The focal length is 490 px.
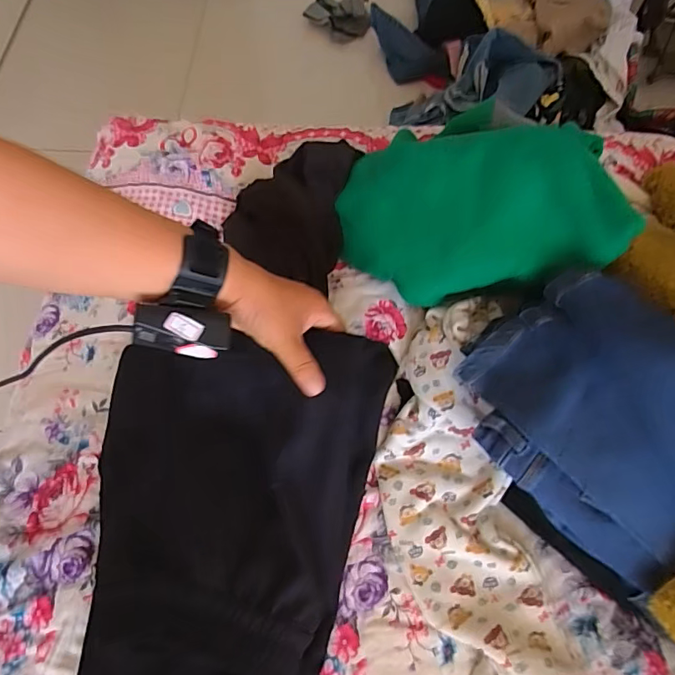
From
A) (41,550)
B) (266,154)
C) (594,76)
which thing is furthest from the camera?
(594,76)

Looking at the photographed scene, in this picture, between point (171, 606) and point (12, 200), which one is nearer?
point (12, 200)

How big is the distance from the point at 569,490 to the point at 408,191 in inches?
13.92

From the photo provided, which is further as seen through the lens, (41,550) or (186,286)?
(41,550)

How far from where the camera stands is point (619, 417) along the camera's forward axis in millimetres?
405

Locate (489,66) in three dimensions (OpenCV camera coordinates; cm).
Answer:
(35.7, -63.5, 113.8)

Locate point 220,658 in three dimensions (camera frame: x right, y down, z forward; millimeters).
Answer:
(-96, 265, 400)

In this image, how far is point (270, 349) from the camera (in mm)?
408

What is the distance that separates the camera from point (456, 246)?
1.761ft

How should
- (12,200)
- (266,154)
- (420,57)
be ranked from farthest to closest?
(420,57) → (266,154) → (12,200)

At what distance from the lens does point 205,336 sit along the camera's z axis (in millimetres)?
362

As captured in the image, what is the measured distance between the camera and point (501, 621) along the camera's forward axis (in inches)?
17.94

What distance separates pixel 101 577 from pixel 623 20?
1614mm

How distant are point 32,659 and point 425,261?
54.1 centimetres

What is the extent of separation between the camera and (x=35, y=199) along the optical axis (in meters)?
0.294

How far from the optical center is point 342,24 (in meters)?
1.546

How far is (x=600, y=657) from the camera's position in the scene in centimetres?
44.5

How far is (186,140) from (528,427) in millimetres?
580

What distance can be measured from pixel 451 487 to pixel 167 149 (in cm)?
57.6

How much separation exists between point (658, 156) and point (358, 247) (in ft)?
1.529

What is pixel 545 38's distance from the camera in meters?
1.224

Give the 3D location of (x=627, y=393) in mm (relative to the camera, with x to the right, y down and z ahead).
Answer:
(242, 46, 404)

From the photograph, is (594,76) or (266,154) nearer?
(266,154)
